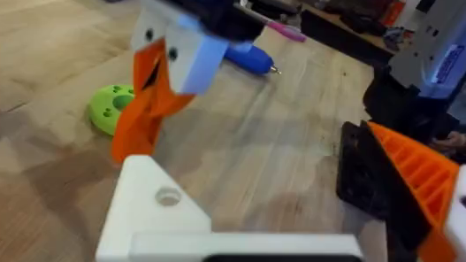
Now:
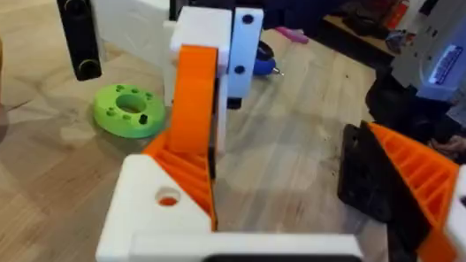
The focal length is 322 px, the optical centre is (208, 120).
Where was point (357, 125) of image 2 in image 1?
[357, 124]
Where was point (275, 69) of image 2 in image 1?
[272, 68]
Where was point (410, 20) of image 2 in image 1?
[408, 17]
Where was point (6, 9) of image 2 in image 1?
[2, 11]
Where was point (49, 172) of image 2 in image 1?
[47, 174]
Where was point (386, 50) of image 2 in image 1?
[384, 47]
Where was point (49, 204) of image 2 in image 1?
[46, 207]
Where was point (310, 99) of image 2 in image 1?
[308, 97]
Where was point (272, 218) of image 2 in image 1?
[271, 217]
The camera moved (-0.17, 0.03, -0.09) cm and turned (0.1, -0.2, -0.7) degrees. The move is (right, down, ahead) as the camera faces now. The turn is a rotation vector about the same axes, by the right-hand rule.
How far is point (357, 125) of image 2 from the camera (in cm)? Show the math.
Match in image 1: (357, 124)
Lens distortion: small
Without the rotation = (357, 124) rotated by (-0.1, 0.2, 0.7) degrees = (358, 126)
Disparity in x = 358 - 357 = 1 px, too small to triangulate
Estimated depth ~ 59.9 cm
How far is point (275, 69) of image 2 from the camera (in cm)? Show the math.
Match in image 1: (272, 68)
Lens distortion: small
Without the rotation = (272, 68) rotated by (-0.1, 0.2, 0.7) degrees = (274, 69)
Disparity in x = 274 - 275 = -1 px, too small to triangulate
Estimated depth ~ 65.0 cm
